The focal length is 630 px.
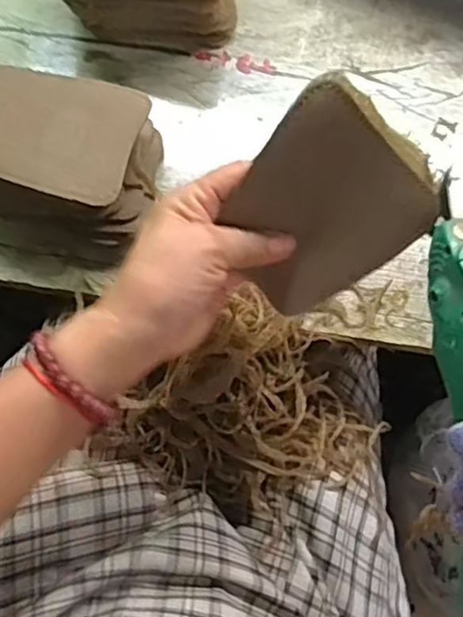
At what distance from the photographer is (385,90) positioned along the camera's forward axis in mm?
528

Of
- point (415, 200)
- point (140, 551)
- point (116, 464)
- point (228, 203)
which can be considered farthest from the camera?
point (116, 464)

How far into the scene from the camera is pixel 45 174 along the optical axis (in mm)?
419

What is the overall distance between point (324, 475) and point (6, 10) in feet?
1.513

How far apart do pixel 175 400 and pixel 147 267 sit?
0.136m

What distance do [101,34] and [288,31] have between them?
15.7 cm

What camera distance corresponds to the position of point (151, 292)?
318 mm

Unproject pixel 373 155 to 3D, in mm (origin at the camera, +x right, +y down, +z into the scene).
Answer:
(69, -75, 312)

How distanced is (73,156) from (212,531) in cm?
26.9

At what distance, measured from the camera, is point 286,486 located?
481mm

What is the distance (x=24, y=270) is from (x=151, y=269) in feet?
0.609

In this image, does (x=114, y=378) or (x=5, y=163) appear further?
(x=5, y=163)

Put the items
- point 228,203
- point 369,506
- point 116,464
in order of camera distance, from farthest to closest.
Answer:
point 369,506 → point 116,464 → point 228,203

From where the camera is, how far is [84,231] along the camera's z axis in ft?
1.452

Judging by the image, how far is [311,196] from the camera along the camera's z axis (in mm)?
337

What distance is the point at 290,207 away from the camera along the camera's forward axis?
1.129 feet

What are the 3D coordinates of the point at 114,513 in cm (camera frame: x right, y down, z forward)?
(-8.0, 14.0, 42.7)

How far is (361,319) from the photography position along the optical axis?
0.464 m

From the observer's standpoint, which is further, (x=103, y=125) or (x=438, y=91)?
(x=438, y=91)

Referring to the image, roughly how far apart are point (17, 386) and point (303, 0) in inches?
16.65

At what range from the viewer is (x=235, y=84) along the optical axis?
0.525 meters

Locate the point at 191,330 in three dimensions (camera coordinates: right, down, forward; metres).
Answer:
(-0.022, 0.012, 0.346)
